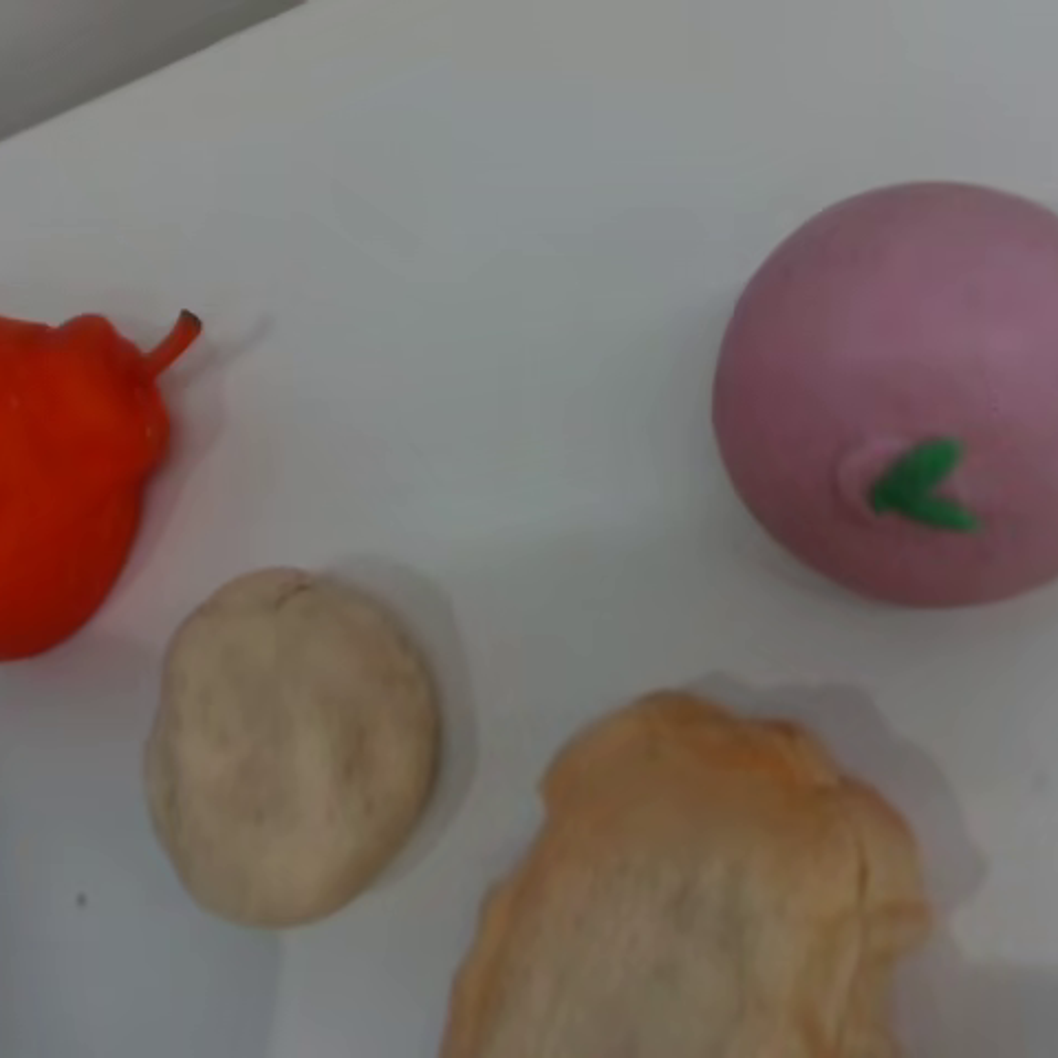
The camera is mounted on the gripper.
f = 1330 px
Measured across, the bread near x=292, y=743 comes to 0.052 metres.
